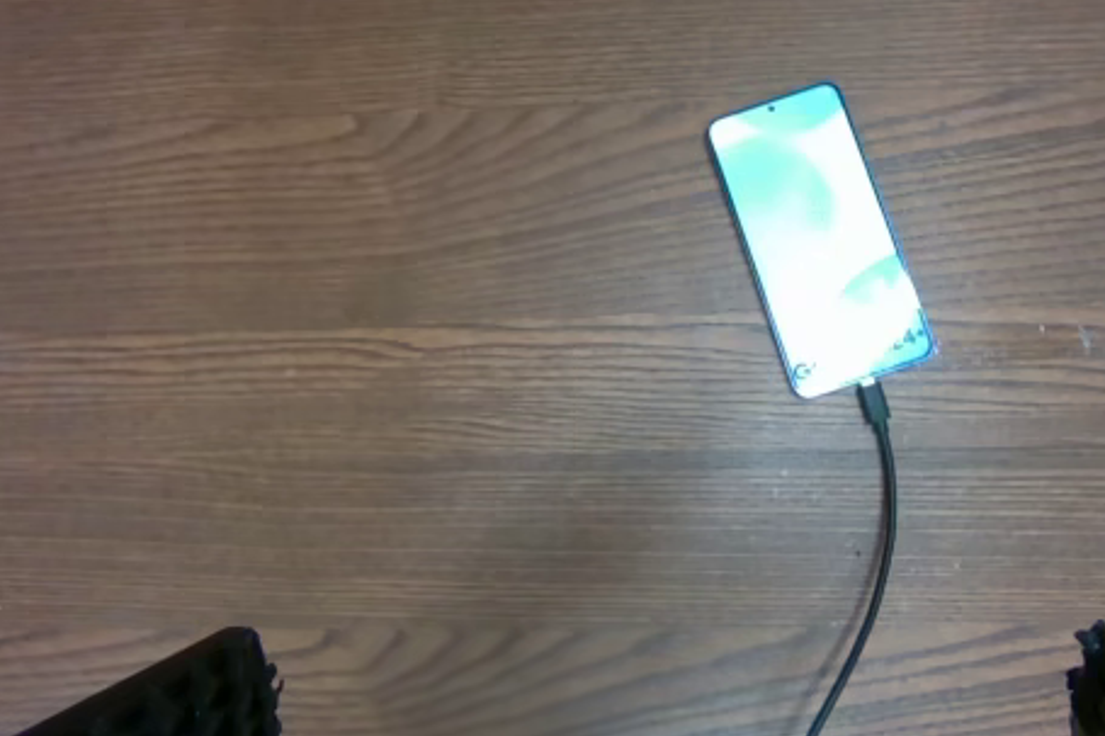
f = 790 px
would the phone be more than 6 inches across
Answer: No
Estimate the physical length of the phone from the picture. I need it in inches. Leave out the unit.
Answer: 6.1
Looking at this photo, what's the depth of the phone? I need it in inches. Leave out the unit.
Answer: 16.1
